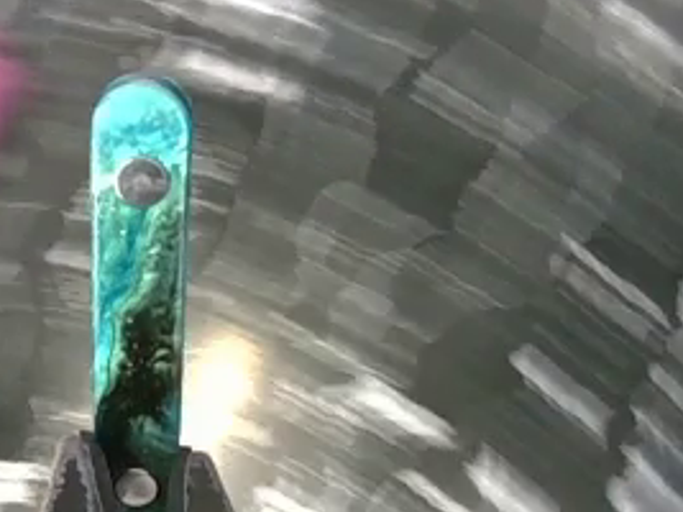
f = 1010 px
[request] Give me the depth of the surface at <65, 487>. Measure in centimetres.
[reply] 11.0 cm
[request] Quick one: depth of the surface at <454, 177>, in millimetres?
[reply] 320 mm
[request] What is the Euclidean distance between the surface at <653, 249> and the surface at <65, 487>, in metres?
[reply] 0.228 m
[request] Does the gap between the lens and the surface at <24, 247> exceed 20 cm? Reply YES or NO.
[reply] YES
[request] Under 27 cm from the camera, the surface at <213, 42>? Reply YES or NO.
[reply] NO
